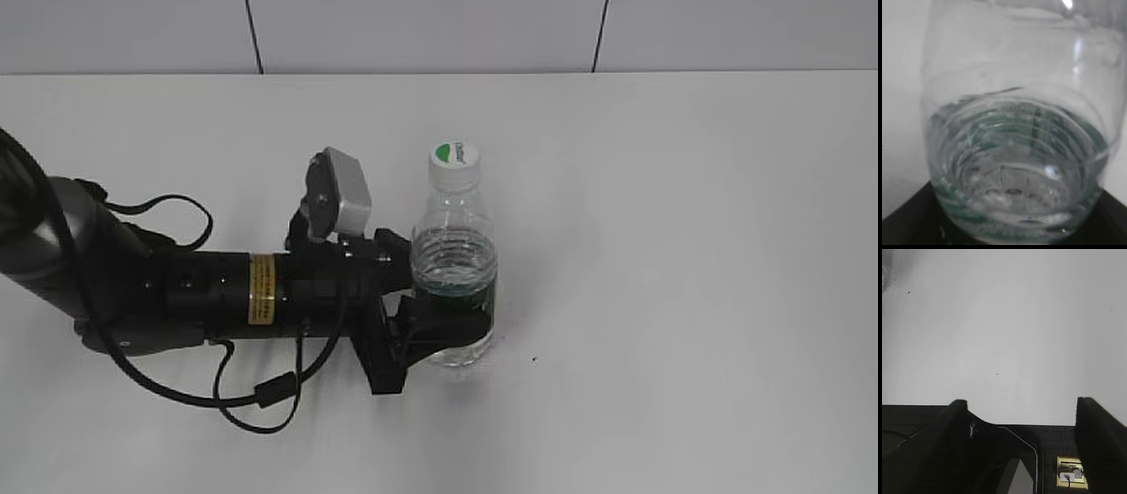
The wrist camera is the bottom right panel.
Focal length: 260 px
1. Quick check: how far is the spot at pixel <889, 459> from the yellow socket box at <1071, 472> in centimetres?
115.6
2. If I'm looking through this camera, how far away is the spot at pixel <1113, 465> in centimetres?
7.7
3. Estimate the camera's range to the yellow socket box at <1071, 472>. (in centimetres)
111.4
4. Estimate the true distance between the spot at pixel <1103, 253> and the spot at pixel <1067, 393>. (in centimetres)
21.0
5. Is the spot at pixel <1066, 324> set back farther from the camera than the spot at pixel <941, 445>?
Yes
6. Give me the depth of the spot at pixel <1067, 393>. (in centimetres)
36.5
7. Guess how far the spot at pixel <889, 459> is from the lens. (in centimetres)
7.7
